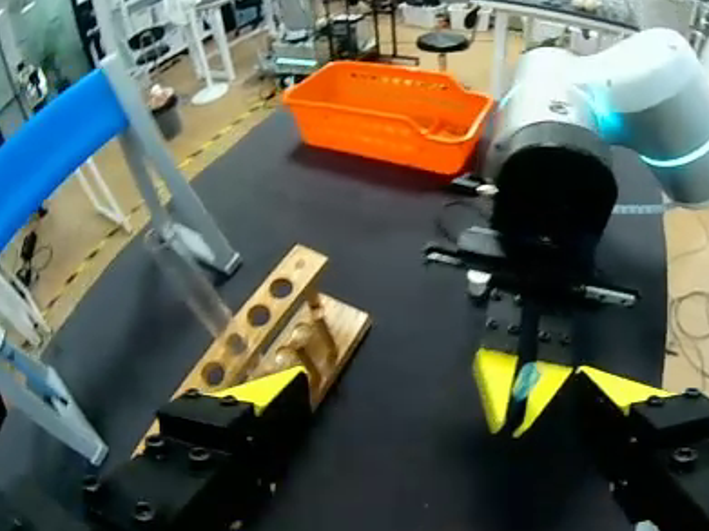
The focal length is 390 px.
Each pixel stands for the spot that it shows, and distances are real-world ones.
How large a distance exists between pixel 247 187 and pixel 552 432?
0.498 m

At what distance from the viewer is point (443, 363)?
33.9 cm

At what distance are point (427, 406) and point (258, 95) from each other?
274.5 cm

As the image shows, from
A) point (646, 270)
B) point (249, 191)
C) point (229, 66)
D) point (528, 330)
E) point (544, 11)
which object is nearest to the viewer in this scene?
point (528, 330)

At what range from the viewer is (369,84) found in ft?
1.955

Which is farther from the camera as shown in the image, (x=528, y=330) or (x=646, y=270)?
(x=646, y=270)

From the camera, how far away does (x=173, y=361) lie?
0.383m

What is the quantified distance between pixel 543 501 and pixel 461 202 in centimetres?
35.5

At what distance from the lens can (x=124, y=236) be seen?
5.882 ft

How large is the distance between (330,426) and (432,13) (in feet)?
12.200

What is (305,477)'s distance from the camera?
0.292 m

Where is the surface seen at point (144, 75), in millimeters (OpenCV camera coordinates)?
(-2376, -1900, 3316)

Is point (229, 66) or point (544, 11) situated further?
point (229, 66)

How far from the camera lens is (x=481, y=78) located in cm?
235.2

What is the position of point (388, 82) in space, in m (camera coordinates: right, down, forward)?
(0.047, -0.297, 0.576)

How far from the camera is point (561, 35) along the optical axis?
2302 mm

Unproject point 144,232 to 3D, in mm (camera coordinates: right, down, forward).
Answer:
(-327, -41, 528)

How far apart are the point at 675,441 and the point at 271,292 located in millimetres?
297

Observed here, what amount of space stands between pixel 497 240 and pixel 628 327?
226 mm

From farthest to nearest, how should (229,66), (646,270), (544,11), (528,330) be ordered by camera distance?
1. (229,66)
2. (544,11)
3. (646,270)
4. (528,330)

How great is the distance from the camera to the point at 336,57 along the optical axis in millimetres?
2399

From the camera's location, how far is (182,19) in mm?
2275

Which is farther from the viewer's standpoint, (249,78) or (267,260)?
(249,78)
